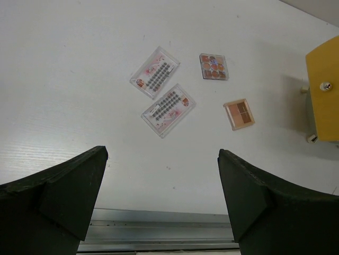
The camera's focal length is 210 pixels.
Operator: Tell me whether the jaws would still fall short of the palettes at (214, 66) once pushed 19 cm along their axis.
Robot: Yes.
Operator: Find: distance between gripper tips and the packets at (154, 79).
Robot: Roughly 33.5 cm.
Operator: For the palettes at (214, 66), what's the left/right correction for the gripper?
Robot: 11.5 cm to the right.
